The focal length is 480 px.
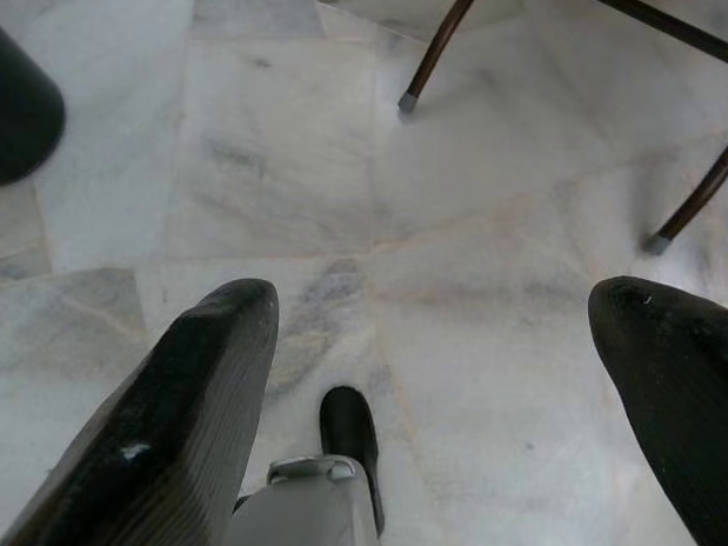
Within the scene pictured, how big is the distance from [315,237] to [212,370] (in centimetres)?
63.0

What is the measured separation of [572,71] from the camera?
29.98 inches

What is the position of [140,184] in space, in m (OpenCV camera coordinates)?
(-0.345, -0.137, 0.736)

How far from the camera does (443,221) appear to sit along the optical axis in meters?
0.679

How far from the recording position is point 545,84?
0.750 m

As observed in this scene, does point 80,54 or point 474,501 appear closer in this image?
point 474,501

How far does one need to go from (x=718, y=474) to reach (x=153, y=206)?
76.4cm

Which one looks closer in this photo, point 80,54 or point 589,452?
point 589,452

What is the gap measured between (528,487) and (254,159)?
1.945 ft

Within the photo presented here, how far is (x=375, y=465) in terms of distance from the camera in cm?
61.0

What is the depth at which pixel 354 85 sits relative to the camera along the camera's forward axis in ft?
2.434

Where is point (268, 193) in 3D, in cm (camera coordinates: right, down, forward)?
(-14.2, -11.8, 71.0)

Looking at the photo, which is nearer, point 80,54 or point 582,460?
point 582,460

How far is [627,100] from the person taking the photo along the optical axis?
28.85 inches

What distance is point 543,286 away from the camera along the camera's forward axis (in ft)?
2.139

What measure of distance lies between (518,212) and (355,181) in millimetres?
237

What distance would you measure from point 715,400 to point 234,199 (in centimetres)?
70.3

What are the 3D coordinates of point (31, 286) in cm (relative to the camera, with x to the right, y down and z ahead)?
(-49.8, 2.0, 71.3)

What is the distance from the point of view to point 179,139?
2.455ft

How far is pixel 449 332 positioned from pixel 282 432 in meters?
0.259

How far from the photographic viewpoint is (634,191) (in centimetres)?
67.8
